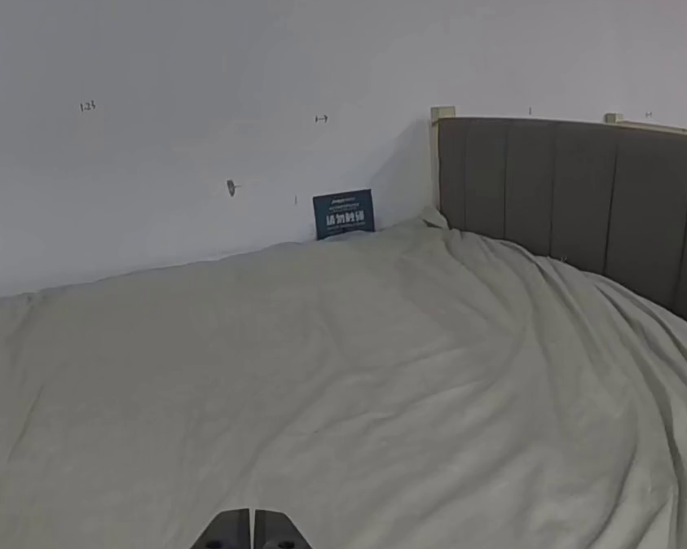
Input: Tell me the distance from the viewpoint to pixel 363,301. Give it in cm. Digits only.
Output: 81.5
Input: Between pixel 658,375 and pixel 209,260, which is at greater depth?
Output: pixel 209,260
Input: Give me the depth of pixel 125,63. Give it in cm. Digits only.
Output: 101.1
